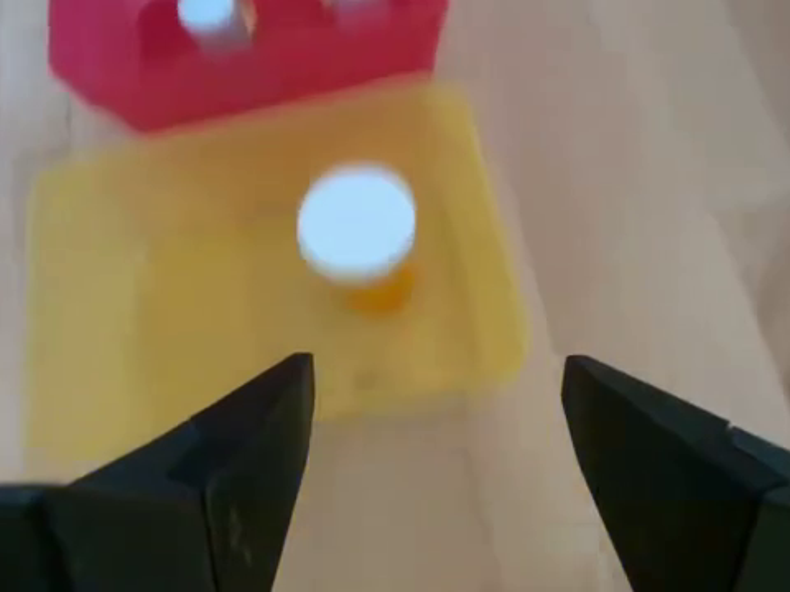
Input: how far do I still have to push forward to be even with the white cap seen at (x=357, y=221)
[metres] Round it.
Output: 0.10 m
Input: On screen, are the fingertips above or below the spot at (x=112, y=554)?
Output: Above
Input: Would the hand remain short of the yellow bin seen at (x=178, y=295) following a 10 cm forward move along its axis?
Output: Yes
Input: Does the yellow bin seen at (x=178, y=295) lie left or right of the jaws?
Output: Left
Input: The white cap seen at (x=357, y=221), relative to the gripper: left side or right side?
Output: Left
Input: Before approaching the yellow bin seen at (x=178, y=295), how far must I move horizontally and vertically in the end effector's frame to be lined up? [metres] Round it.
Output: 0.12 m to the left; 0.04 m down
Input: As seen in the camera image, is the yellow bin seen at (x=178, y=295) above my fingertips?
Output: Yes
